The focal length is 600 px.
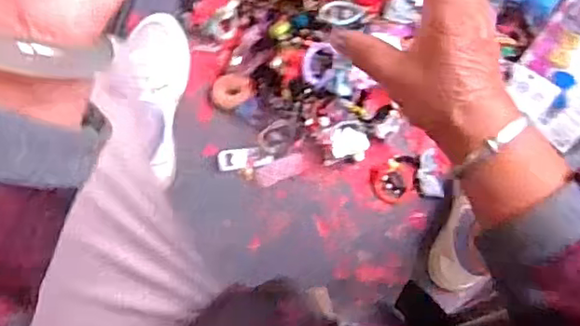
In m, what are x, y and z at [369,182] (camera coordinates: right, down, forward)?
(0.117, 0.028, 0.866)

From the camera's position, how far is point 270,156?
0.850m

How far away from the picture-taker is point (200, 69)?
87.1cm

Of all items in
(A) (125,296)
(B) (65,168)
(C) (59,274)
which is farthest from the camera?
(A) (125,296)

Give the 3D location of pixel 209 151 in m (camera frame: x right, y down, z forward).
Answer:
(-0.110, -0.016, 0.846)

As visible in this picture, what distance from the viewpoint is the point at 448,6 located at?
326 millimetres

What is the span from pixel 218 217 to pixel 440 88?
0.553m

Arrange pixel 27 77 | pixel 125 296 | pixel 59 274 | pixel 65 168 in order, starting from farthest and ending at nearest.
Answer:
pixel 125 296, pixel 59 274, pixel 65 168, pixel 27 77

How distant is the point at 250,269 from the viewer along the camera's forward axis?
2.778ft

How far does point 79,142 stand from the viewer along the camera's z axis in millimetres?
286

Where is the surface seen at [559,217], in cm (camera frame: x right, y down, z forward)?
(15.3, 3.1, 32.6)

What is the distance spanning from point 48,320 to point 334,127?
52.1 centimetres

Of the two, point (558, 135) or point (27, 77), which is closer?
point (27, 77)

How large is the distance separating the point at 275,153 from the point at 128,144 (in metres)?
0.413

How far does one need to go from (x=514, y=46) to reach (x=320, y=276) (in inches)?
17.65

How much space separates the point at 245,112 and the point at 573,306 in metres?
0.601

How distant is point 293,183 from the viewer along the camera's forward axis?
85.8cm

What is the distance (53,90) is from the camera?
0.258 meters

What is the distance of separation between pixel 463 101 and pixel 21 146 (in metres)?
0.224

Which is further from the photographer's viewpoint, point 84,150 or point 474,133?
point 474,133

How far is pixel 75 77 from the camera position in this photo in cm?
26.3

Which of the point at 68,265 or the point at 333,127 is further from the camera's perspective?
the point at 333,127

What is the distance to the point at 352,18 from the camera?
0.821m
